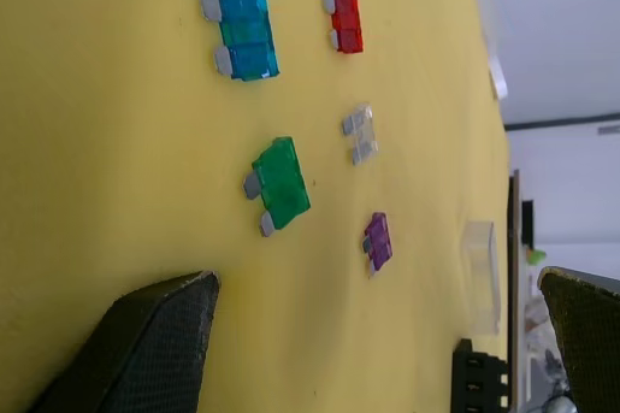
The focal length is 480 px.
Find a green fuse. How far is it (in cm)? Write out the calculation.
Location: (276, 180)
Opposite edges: (264, 150), (285, 225)
Span in pixels = sqrt((285 - 264)^2 + (225 - 150)^2) = 78 px
Actual span ≈ 1.9 cm
Depth = focal length * actual span / span in pixels = 480 * 1.9 / 78 = 11.7 cm
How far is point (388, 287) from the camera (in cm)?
19.1
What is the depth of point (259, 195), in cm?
11.0
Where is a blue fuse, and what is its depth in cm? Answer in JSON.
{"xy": [235, 5], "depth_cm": 9.7}
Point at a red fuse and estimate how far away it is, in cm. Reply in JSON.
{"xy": [340, 3], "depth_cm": 14.7}
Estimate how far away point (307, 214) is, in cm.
13.0
